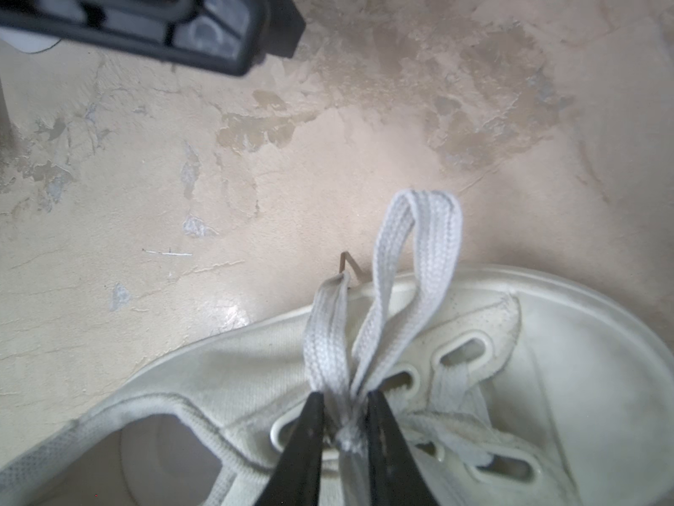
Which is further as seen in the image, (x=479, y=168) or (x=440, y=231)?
(x=479, y=168)

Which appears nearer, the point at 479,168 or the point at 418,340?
the point at 418,340

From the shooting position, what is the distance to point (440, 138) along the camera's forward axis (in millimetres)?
168

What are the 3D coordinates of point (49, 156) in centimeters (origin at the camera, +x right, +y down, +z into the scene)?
(-23.4, -7.4, 24.1)

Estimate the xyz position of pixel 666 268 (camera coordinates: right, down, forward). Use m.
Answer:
(0.160, 0.007, 0.132)

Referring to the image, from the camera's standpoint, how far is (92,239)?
21.7 centimetres

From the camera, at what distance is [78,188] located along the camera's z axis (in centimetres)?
22.8

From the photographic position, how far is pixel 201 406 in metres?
0.095

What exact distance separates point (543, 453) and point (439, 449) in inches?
1.43

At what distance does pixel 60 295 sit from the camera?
215mm

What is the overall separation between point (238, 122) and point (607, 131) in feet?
0.736

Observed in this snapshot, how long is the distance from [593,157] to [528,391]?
0.413ft

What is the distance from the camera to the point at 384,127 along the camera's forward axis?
0.581 ft

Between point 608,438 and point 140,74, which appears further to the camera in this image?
point 140,74

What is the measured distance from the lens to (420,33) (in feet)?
0.595

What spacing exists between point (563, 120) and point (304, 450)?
0.639ft

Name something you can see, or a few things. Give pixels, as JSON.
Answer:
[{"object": "laces", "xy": [426, 203]}]

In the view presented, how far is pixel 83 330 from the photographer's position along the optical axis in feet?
0.675
